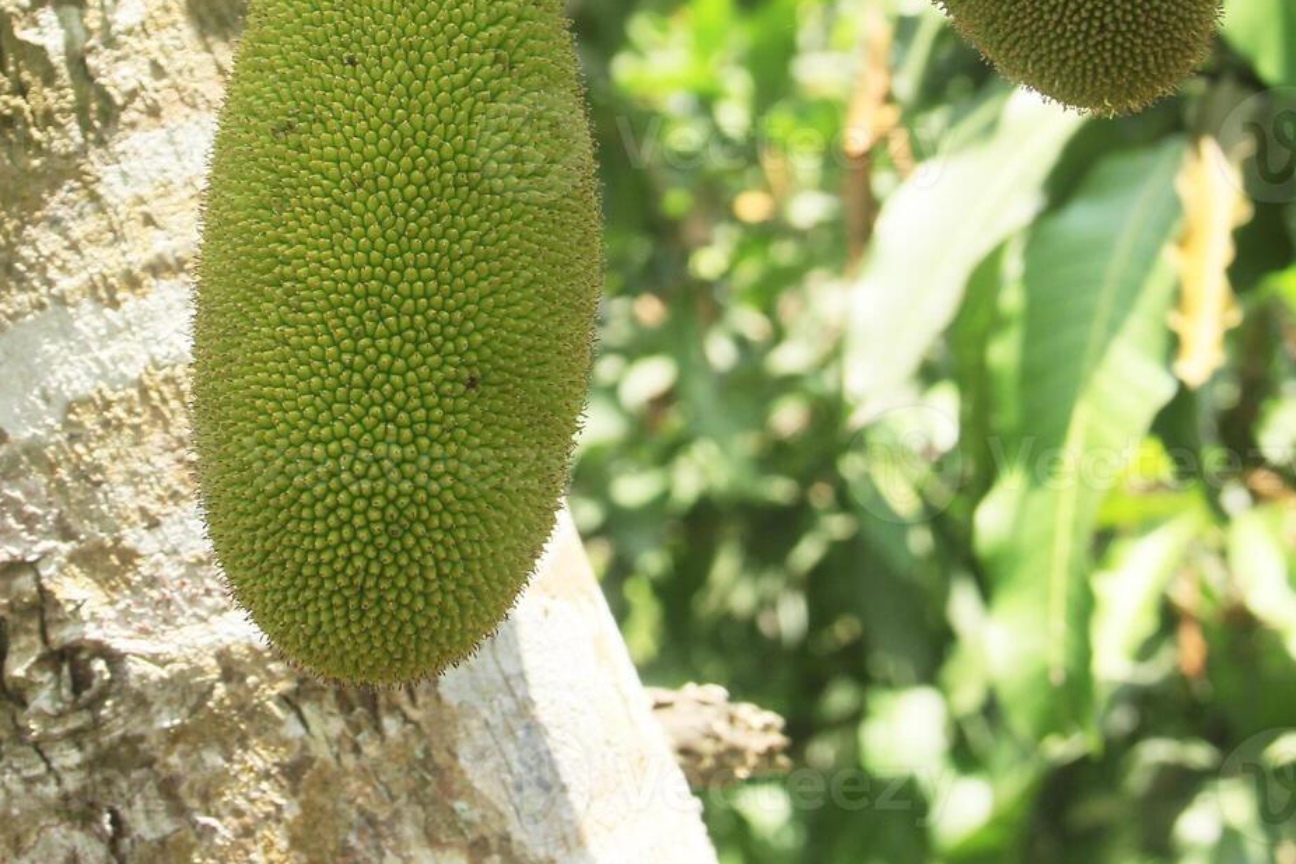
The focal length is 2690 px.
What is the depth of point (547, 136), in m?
0.580
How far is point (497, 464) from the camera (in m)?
0.555
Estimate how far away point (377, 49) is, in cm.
57.8
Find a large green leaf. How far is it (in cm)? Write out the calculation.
Position in the image: (1075, 424)
Edges: (1020, 727), (1132, 150)
Size in the image = sqrt((1132 - 1020)^2 + (727 - 150)^2) = 588 px
True size: about 22.4 cm
Distance from the camera = focal length * true size / size in the image = 2690 * 22.4 / 588 = 102.5 cm
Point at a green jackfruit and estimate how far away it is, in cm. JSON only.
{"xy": [393, 265], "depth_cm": 55.8}
